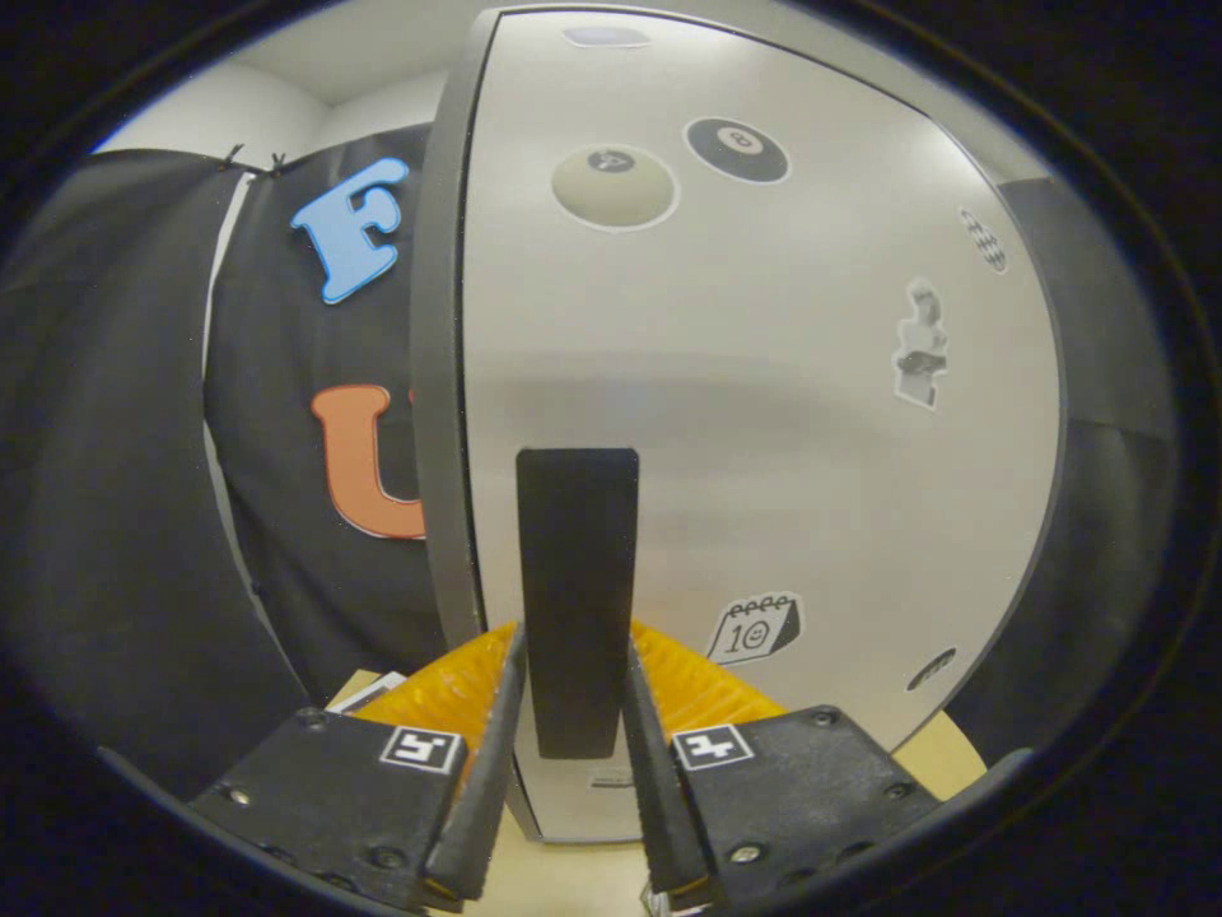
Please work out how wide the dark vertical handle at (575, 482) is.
30 millimeters wide.
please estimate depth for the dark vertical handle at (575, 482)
It's roughly 105 millimeters from the lens.
